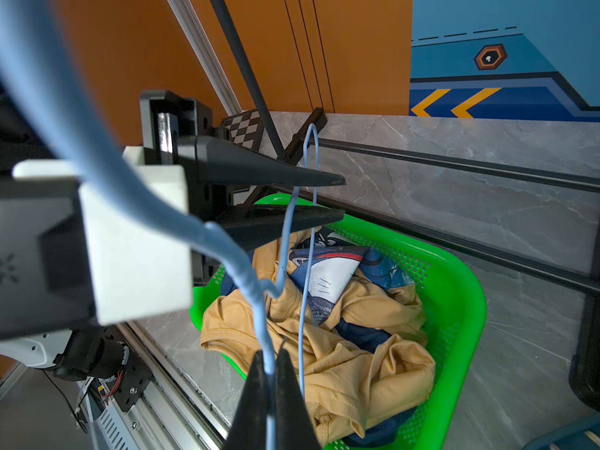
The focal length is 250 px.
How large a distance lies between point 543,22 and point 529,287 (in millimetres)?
394

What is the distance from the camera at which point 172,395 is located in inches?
17.09

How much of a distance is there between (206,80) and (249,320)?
81.2cm

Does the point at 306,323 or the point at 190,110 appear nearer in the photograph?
the point at 190,110

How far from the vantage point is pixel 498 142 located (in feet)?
1.743

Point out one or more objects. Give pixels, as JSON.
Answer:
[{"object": "bare hanger", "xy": [249, 280]}]

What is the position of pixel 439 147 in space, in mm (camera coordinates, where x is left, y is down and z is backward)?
(-289, -152, -566)

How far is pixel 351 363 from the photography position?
0.952 ft

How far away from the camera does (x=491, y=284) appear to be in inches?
15.89

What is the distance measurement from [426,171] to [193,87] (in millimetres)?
735

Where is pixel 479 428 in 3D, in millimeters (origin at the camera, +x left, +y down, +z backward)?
(-206, 221, -325)

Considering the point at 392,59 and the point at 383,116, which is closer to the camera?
the point at 392,59

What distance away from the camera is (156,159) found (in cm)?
11.3

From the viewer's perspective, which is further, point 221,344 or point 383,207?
point 383,207

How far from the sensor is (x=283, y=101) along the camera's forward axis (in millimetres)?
815

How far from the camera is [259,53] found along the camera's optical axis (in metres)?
0.715

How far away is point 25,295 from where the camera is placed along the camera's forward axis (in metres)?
0.043

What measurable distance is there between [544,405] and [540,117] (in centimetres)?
48.7
